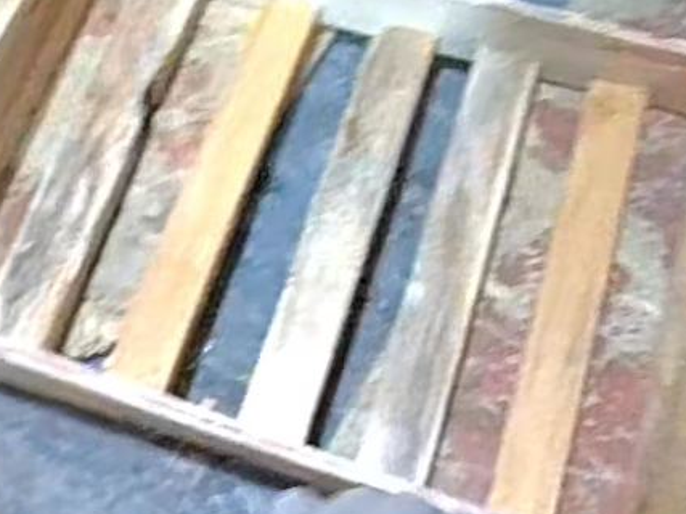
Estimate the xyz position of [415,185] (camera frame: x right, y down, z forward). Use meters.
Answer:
(0.044, -0.044, 0.601)

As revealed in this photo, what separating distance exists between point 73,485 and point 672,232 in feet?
1.228

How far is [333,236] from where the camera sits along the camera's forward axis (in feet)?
1.807

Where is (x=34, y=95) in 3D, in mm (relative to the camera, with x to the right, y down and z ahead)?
(-196, -102, 599)

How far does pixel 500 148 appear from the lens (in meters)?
0.581

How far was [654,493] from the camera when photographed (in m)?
0.505

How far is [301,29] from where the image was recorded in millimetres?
613

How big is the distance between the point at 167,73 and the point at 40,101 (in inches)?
3.29

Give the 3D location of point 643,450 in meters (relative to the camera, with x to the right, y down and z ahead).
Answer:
(0.156, 0.101, 0.511)

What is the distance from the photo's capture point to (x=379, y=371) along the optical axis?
532mm

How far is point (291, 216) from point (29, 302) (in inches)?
6.52

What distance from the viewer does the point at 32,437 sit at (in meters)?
0.543

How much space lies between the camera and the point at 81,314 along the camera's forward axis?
558 mm

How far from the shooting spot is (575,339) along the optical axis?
20.91 inches

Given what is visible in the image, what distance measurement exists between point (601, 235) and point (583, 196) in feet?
0.084

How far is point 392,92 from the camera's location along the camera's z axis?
0.589 metres
